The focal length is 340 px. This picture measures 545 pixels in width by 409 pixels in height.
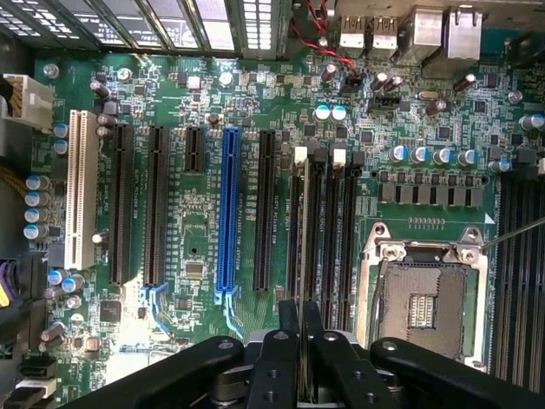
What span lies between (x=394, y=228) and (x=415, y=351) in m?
0.109

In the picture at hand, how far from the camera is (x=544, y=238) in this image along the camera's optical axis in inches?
7.87

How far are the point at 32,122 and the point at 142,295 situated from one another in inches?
4.29

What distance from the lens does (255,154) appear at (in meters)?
0.198

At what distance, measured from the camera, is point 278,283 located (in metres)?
0.199

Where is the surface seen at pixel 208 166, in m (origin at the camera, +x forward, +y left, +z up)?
(0.198, 0.037, 0.022)

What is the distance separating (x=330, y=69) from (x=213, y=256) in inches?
4.87

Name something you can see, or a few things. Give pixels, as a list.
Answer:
- motherboard [203,335]
- ram [305,255]

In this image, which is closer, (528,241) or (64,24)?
(64,24)

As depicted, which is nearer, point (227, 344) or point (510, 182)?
point (227, 344)

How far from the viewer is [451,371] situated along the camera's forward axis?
0.087m

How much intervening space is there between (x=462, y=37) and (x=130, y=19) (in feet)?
0.535

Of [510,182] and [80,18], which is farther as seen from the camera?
[510,182]

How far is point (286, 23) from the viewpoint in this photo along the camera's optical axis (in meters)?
0.159

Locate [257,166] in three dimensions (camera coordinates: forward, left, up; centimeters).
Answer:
(19.8, 0.9, 2.2)

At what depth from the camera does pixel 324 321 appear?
7.70 inches

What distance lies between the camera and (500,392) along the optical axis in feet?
0.254

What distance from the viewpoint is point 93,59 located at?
195mm
